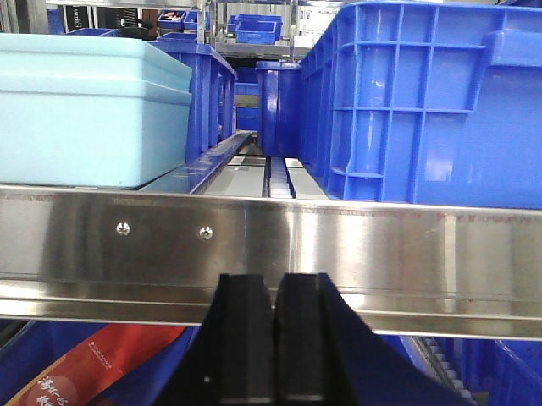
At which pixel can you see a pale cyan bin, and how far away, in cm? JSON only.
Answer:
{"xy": [85, 111], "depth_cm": 37.9}

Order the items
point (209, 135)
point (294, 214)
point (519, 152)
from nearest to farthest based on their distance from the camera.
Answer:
point (294, 214), point (519, 152), point (209, 135)

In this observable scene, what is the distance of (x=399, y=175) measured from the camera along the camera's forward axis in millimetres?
344

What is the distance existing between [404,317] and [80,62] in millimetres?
337

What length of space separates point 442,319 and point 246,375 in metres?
0.261

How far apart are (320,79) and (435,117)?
202 mm

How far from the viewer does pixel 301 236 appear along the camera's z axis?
0.923ft

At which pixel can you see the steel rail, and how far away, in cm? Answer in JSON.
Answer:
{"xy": [271, 245], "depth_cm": 28.6}

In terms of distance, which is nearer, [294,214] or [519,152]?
[294,214]

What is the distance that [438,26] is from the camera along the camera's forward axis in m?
0.318

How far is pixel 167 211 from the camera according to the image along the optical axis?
28.1 centimetres

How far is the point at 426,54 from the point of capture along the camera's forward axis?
32.3 cm

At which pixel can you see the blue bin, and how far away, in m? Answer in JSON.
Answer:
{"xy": [423, 101], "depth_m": 0.324}

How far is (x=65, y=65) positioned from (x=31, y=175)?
106 mm

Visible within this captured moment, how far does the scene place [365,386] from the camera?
2.61 inches

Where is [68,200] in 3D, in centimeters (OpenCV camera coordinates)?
(-13.1, 0.7, 27.5)

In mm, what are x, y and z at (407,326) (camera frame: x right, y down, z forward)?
(95, 95, 292)

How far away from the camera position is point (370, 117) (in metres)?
0.335

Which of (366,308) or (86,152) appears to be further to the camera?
(86,152)

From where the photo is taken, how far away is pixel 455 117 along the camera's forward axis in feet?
1.091
